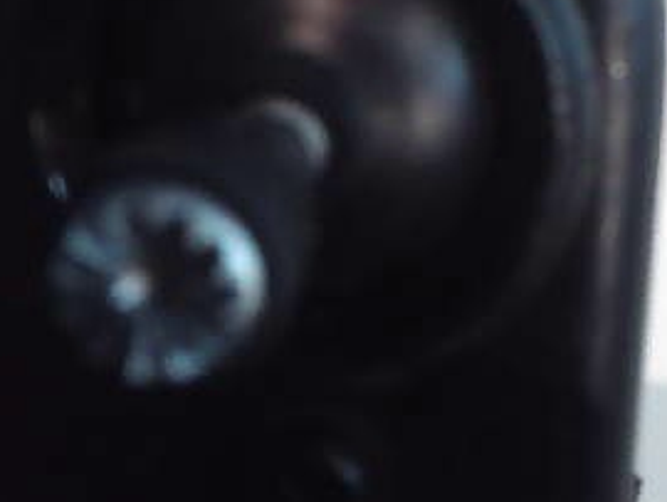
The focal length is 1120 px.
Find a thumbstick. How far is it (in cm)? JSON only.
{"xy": [179, 265], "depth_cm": 5.1}
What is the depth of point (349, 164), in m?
0.058
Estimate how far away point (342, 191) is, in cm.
5.9
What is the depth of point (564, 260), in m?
0.060
